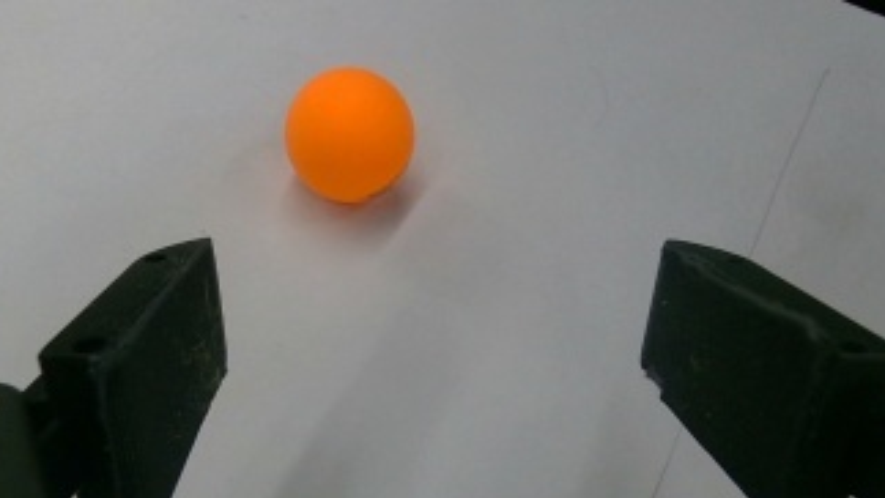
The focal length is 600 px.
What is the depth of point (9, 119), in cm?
20.1
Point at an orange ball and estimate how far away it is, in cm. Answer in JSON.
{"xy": [352, 116], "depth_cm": 17.0}
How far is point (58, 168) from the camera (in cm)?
19.3
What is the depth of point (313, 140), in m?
0.172
